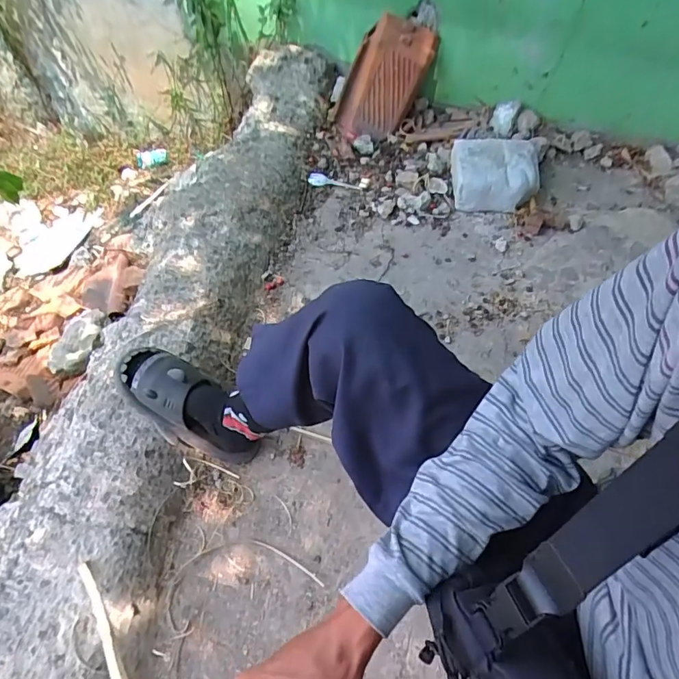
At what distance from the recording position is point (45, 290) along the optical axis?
68.34 inches

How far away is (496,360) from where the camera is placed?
1.10m

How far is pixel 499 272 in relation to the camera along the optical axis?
1.25 m

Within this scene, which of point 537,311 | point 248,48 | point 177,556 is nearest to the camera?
point 177,556

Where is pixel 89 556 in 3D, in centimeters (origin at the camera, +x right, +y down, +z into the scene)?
(-39.4, 34.1, 77.1)

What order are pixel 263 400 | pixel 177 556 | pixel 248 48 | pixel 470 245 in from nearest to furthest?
1. pixel 263 400
2. pixel 177 556
3. pixel 470 245
4. pixel 248 48

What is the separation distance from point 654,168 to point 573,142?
0.26 m

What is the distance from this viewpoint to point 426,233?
4.404 feet

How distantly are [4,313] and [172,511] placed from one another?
4.085 ft

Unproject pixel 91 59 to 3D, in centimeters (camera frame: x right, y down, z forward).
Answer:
(-107.4, -121.1, 212.2)

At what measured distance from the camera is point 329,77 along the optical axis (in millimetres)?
1656

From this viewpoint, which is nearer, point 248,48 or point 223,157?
point 223,157

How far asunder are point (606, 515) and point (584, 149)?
1.54 m

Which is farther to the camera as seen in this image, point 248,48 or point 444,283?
point 248,48

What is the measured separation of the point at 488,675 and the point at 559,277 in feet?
3.50

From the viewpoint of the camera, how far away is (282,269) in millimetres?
1254

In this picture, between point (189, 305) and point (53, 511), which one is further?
point (189, 305)

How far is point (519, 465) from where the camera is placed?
0.43 metres

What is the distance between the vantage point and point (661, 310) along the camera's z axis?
289 millimetres

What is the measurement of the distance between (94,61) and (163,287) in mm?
1632

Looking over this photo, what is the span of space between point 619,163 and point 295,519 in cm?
143.6

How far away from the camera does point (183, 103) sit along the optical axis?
2.09 m

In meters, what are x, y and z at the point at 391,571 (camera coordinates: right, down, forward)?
(0.042, 0.187, 0.397)
